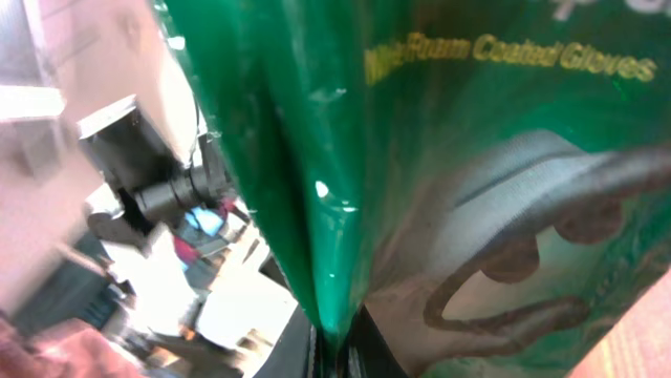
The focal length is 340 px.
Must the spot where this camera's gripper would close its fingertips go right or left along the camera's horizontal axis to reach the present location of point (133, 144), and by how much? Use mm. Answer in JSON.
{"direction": "left", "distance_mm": 190}

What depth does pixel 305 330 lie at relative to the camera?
7.2cm

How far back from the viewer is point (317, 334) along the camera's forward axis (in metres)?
0.07

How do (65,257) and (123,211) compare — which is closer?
(123,211)

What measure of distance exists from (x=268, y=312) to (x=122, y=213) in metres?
0.20

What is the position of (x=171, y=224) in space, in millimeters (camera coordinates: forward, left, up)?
(383, 182, -41)

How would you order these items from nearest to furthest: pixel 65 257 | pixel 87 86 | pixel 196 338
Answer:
pixel 196 338, pixel 87 86, pixel 65 257

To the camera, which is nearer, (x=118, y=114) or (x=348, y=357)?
(x=348, y=357)

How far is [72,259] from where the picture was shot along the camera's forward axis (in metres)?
3.22

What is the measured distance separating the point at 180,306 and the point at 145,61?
10.470 feet

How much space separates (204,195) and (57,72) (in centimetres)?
332.3

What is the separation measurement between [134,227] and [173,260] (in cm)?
7.6

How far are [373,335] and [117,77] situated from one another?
3.62 m

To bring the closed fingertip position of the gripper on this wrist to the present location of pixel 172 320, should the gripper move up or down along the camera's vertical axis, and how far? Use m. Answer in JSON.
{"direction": "down", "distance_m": 0.149}

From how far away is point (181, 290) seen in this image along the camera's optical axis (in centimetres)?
45.1

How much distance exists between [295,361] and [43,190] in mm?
4007

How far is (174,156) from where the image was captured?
14.02 inches

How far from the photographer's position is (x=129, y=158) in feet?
1.07

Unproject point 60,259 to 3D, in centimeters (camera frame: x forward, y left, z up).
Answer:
(314.8, 254.4, -67.0)

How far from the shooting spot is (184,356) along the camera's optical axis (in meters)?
0.50

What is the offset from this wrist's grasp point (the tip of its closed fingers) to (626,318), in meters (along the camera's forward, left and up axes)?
(0.107, -0.176, -0.043)

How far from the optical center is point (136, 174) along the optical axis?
1.111ft

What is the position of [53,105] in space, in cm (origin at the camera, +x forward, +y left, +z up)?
(279.1, 230.8, 68.4)

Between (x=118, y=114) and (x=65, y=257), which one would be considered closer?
(x=118, y=114)

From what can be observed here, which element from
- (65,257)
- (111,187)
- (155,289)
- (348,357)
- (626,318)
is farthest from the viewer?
(65,257)

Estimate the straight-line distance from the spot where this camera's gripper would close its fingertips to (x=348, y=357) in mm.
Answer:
23

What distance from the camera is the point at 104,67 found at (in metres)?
2.90
